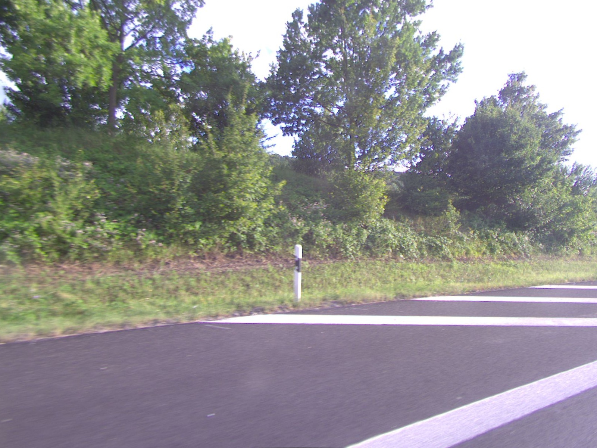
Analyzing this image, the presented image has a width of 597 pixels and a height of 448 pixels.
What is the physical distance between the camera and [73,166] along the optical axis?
8.07 metres

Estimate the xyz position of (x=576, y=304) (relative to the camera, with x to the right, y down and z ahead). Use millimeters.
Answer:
(5260, 1471, 6895)

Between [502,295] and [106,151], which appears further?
[106,151]

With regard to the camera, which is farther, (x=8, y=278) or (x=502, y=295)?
(x=502, y=295)

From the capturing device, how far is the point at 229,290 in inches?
313

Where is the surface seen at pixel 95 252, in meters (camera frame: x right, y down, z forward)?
(-4.40, 0.59, 7.98)

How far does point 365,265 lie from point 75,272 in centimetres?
731

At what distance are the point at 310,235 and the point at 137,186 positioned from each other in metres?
5.08

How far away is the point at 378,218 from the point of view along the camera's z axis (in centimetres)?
1296

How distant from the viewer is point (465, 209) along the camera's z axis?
17074 millimetres

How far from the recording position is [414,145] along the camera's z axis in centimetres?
1378

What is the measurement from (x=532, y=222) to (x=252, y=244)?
15.3 metres

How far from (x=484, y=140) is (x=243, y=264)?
1225 cm

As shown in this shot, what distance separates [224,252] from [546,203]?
16099 millimetres

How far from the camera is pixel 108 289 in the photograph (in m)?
7.11

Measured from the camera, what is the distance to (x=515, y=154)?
626 inches

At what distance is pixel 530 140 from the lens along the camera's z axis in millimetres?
15615

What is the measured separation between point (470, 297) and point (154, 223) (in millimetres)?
7477

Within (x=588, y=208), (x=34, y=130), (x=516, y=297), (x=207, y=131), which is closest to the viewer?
(x=516, y=297)

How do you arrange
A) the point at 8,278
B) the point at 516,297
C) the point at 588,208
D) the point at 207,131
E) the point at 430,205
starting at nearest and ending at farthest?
the point at 8,278 → the point at 516,297 → the point at 207,131 → the point at 430,205 → the point at 588,208

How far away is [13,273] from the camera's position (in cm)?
683

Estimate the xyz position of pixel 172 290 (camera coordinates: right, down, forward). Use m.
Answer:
(-2.60, 1.32, 7.59)

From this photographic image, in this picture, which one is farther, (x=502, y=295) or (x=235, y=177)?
(x=235, y=177)
